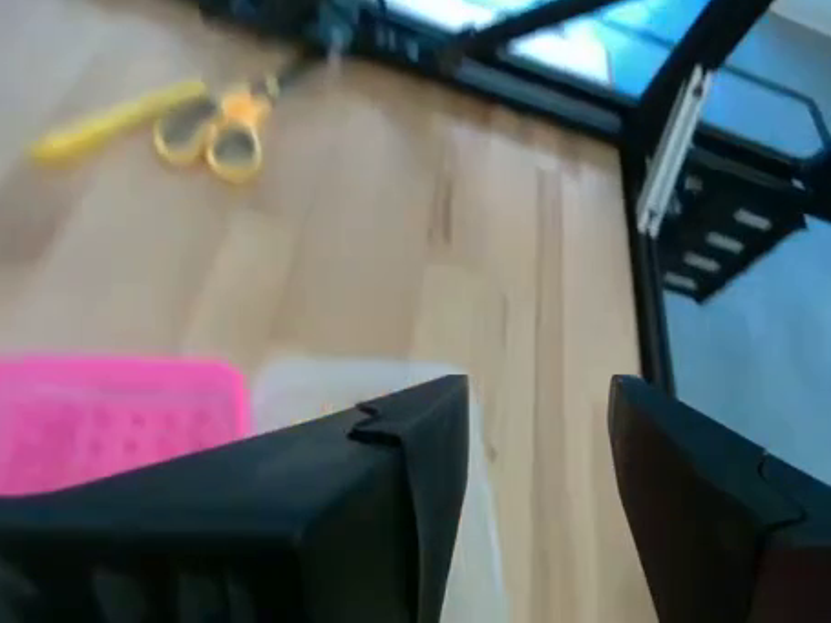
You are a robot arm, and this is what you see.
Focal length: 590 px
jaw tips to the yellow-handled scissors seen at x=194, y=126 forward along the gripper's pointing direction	37 cm
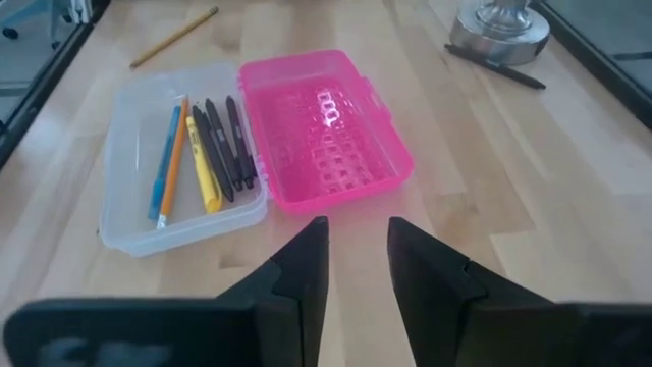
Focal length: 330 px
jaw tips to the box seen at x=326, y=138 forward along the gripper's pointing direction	26 cm
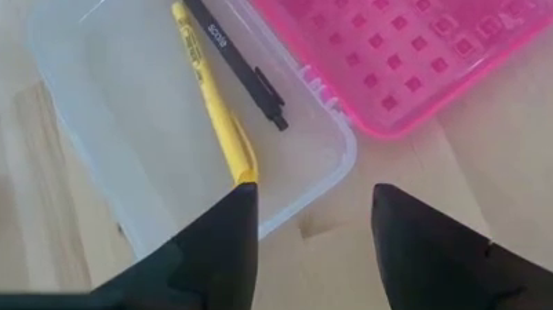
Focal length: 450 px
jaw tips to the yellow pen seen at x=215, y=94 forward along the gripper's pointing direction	16 cm
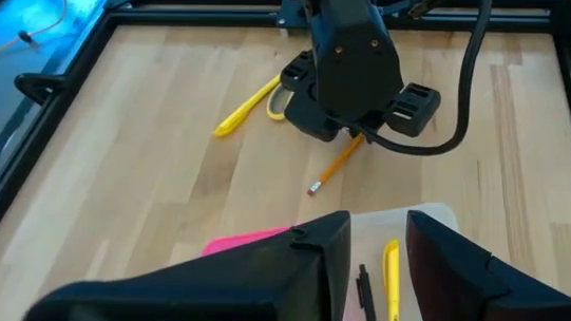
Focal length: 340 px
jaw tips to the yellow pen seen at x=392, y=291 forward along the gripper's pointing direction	18 cm
